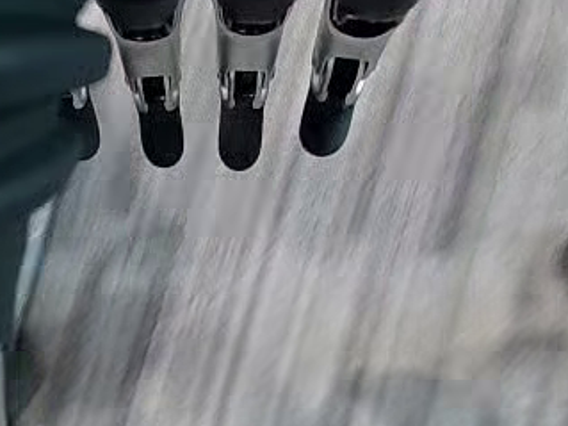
**Question:** The surface at (554,343) and the surface at (339,88): which is further from the camera?
**Answer:** The surface at (554,343)

**Question:** How far from the camera would you say the surface at (374,419) is?
**Answer:** Approx. 0.439 meters

**Question:** Please estimate how far the surface at (339,88) lies from the surface at (374,419).
**Answer:** Approx. 0.349 meters

